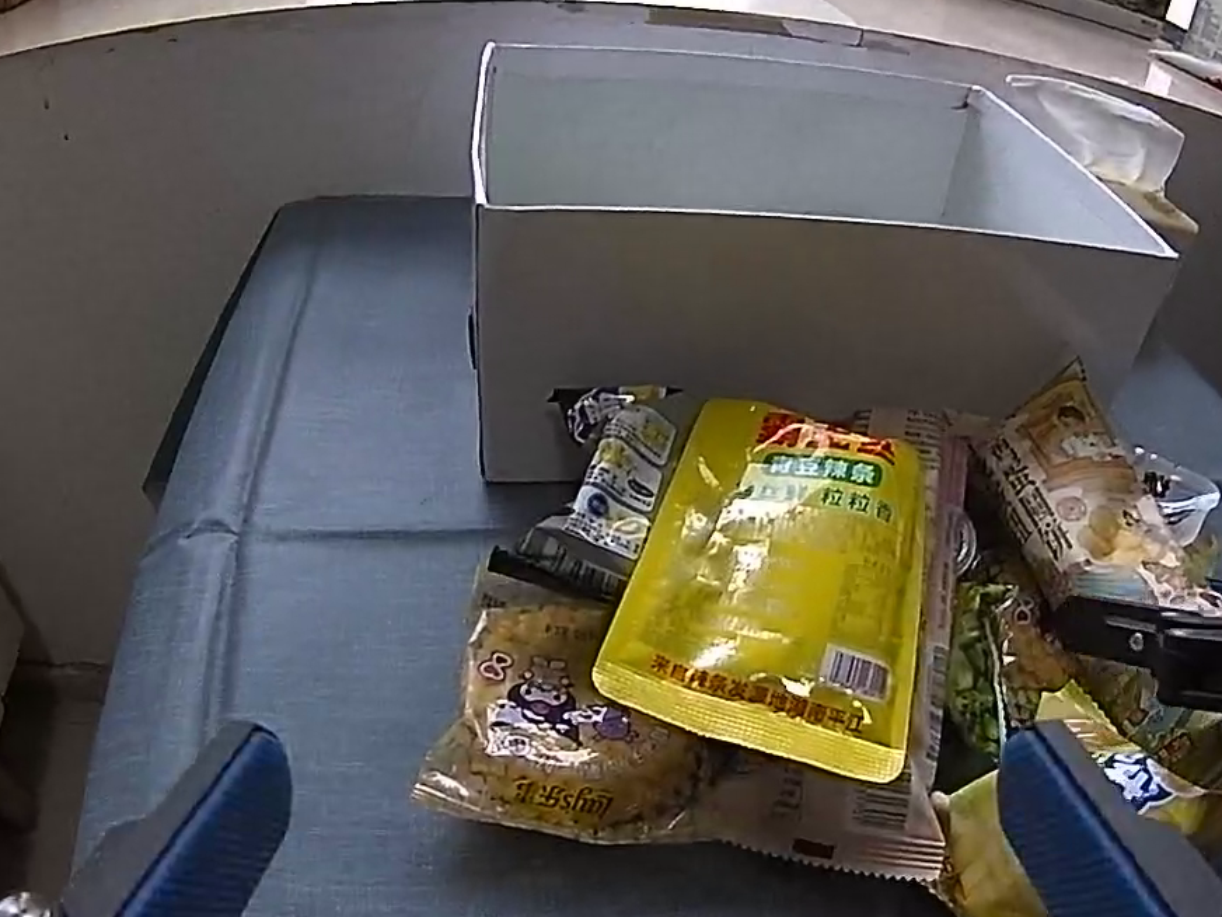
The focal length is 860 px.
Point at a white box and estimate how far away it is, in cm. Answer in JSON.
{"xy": [817, 239], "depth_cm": 28.4}
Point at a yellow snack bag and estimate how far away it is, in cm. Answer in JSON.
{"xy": [771, 612], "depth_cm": 24.2}
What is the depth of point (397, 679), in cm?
27.0
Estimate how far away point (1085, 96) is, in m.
0.453
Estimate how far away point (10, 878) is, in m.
0.657
